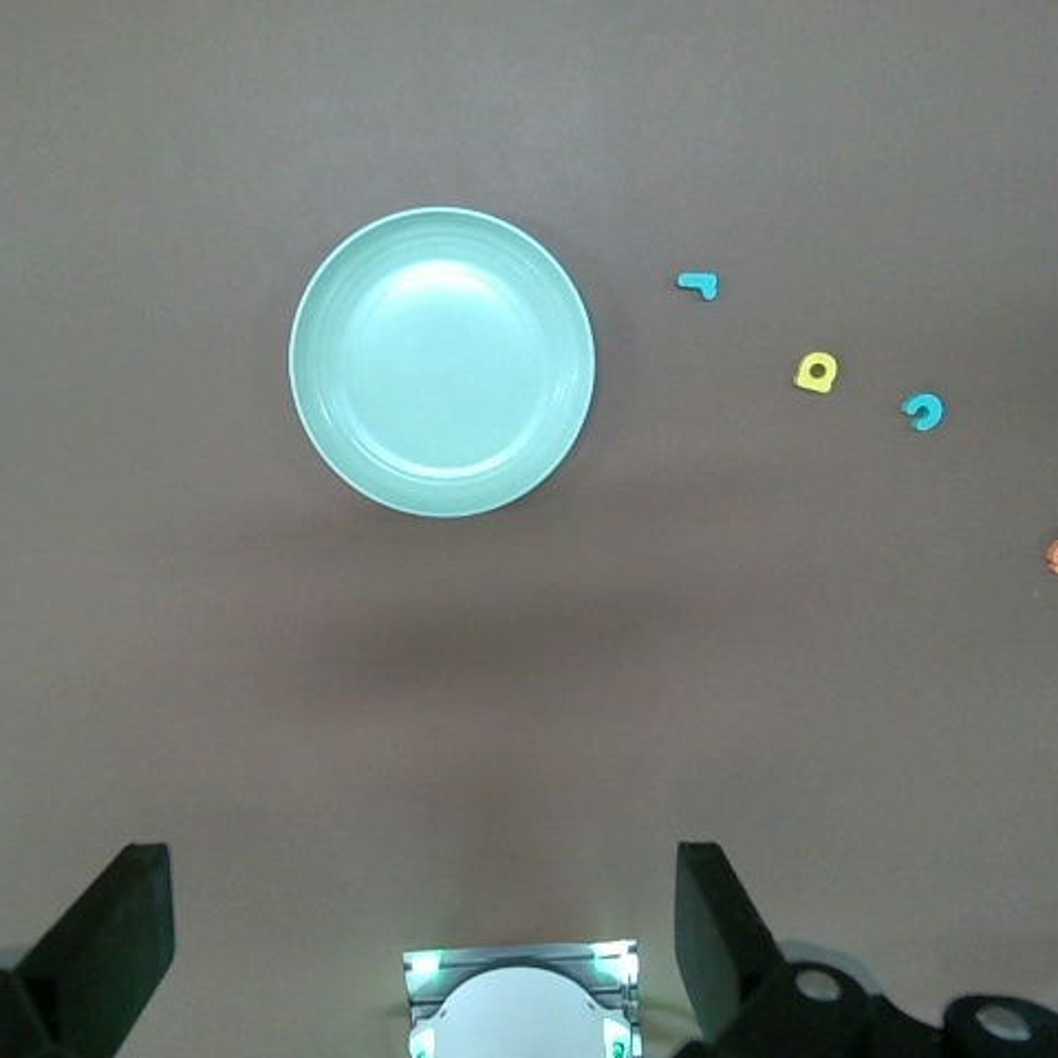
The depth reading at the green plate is 56.7cm.
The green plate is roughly 19.6cm across.
